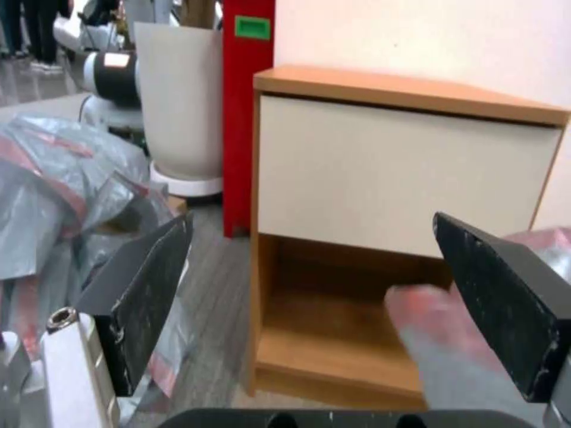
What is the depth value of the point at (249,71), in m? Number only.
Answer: 0.827
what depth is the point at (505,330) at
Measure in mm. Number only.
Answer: 82
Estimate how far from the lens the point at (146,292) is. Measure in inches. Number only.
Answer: 3.4
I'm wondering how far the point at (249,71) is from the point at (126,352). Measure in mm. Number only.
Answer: 822
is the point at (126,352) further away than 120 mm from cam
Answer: No
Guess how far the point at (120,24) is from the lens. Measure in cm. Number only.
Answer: 169.4
